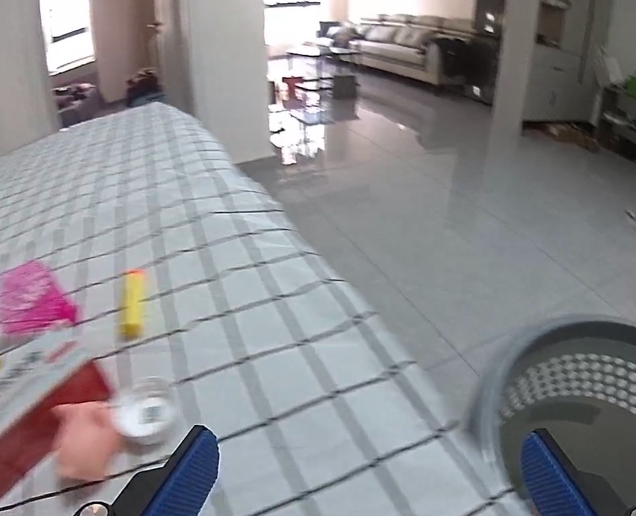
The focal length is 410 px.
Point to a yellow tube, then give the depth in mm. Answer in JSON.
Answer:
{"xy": [134, 304], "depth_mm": 284}

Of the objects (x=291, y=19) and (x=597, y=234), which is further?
(x=291, y=19)

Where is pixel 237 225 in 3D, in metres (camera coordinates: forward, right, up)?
(0.380, -0.075, 0.031)

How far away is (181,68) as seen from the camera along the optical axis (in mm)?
2166

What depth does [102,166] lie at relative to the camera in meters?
0.583

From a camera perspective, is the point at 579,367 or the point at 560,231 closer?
the point at 579,367

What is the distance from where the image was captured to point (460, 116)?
350.6 centimetres

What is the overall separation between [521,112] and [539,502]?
3.654 m

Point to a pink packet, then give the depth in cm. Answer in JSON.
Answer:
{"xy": [31, 300], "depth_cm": 26.6}

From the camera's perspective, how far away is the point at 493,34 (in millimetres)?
3596

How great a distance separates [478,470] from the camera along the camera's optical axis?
174 millimetres

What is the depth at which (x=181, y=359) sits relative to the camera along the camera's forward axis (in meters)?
0.249

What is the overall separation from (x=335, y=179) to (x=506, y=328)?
133.6 cm

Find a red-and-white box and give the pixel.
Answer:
(1, 427)

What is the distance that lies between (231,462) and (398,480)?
0.280ft

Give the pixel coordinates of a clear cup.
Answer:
[146, 411]

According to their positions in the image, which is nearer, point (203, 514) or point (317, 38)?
point (203, 514)

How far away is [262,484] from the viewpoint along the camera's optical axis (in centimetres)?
17.8

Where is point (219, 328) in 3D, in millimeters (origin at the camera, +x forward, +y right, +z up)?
(271, -67, -46)

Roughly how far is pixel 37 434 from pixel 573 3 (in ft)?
13.456

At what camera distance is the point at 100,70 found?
4742 mm

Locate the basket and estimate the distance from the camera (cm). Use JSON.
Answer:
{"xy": [592, 334], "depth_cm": 29.6}
